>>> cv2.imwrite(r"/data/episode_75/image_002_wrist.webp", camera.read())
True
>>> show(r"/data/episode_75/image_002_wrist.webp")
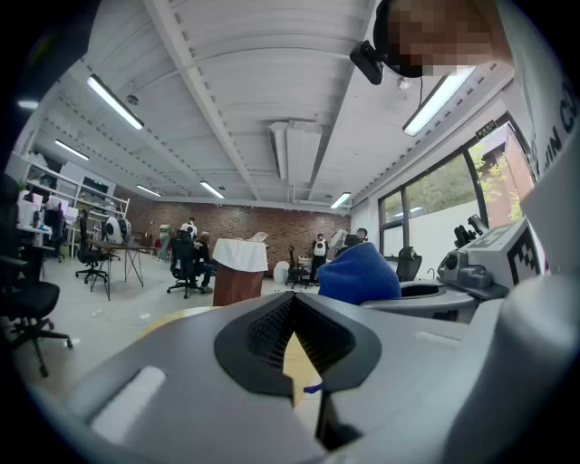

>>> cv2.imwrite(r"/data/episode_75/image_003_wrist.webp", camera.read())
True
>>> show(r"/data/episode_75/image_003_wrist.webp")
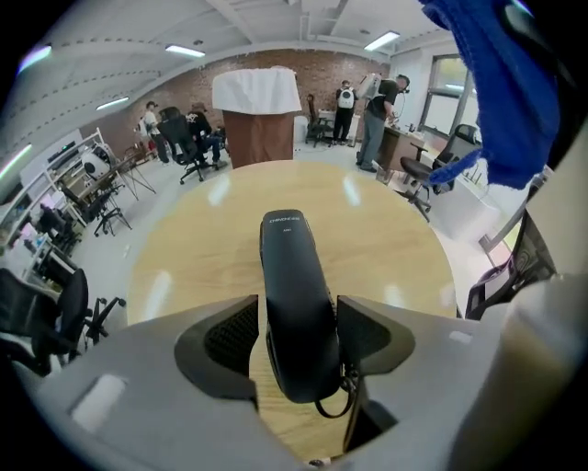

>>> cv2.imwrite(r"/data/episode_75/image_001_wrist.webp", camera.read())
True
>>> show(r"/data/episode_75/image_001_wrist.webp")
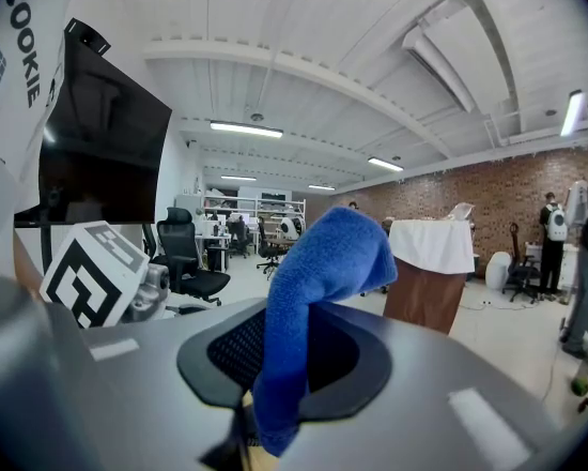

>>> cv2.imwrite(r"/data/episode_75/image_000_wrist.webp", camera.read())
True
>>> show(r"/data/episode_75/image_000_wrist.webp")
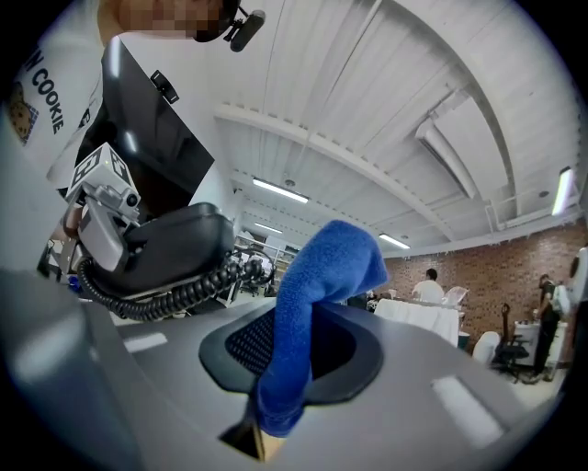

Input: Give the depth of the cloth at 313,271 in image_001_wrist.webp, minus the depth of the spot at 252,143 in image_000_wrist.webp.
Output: -6.7 ft.
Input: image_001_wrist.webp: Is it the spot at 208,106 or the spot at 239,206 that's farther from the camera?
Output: The spot at 239,206.
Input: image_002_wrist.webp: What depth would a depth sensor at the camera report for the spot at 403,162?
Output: Around 6.7 ft.
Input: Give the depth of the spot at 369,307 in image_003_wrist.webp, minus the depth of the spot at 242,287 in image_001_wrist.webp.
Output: -7.7 ft.
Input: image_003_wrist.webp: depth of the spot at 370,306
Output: Around 0.2 ft.
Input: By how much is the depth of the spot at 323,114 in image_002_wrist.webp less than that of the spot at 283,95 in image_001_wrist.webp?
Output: 0.9 ft.
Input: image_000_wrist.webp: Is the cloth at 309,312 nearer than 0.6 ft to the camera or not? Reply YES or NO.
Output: YES.
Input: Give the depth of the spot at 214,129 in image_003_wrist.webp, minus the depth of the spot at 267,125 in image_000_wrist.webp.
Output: 5.1 ft.
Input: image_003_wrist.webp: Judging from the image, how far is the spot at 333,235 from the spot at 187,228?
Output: Around 0.9 ft.
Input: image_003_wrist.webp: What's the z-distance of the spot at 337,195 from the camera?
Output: Around 1.0 ft.
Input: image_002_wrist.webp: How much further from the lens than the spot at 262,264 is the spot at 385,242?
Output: Around 6.9 ft.
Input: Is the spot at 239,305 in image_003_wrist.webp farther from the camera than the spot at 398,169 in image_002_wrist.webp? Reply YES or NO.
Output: NO.
